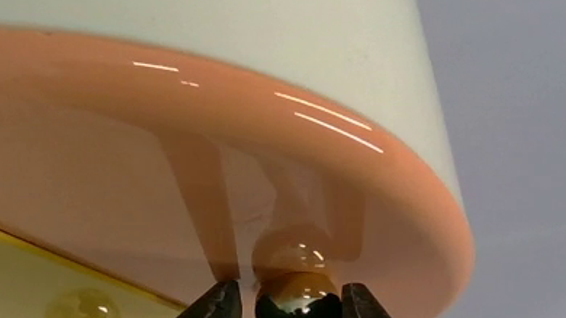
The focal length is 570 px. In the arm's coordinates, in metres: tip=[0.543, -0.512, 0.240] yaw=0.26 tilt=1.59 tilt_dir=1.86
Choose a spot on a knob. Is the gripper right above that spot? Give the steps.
Knob: at (298, 311)
Spot straight below the gripper: (287, 291)
Error right in the image ≈ -0.002 m
Error up in the image ≈ -0.009 m
Image right, in the arm's axes = (cos(yaw), sin(yaw)) = (cos(0.26), sin(0.26)) = (0.966, 0.257)
Image up, in the arm's axes = (-sin(yaw), cos(yaw)) = (-0.257, 0.966)
Move = error right * image right + error up * image up = -0.002 * (0.966, 0.257) + (-0.009) * (-0.257, 0.966) = (0.000, -0.009) m
Goal = tip + move = (0.543, -0.512) + (0.000, -0.009) = (0.543, -0.521) m
Length of the move = sqrt(0.000^2 + (-0.009)^2) = 0.009 m
Lined up (within 0.02 m)? 0.009 < 0.02, so yes
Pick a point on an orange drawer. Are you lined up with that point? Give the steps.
Orange drawer: at (145, 150)
Spot straight below the gripper: (287, 291)
Error right in the image ≈ -0.062 m
Error up in the image ≈ -0.010 m (as if seen from straight overhead; perspective puts the point's pixel above the landing spot)
Image right, in the arm's axes = (cos(yaw), sin(yaw)) = (cos(0.26), sin(0.26)) = (0.966, 0.257)
Image up, in the arm's axes = (-sin(yaw), cos(yaw)) = (-0.257, 0.966)
Move = error right * image right + error up * image up = -0.062 * (0.966, 0.257) + (-0.010) * (-0.257, 0.966) = (-0.057, -0.026) m
Goal = tip + move = (0.543, -0.512) + (-0.057, -0.026) = (0.486, -0.538) m
Length of the move = sqrt((-0.057)^2 + (-0.026)^2) = 0.063 m
Lined up (within 0.02 m)? 0.063 >= 0.02, so no
